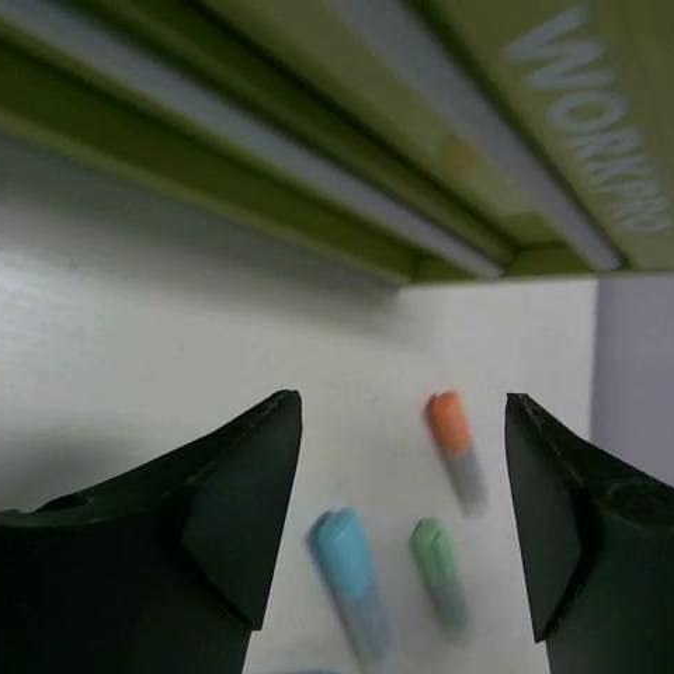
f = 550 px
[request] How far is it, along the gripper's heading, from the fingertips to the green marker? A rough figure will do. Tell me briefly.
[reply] To be level with the green marker, the gripper must still advance 0.05 m.
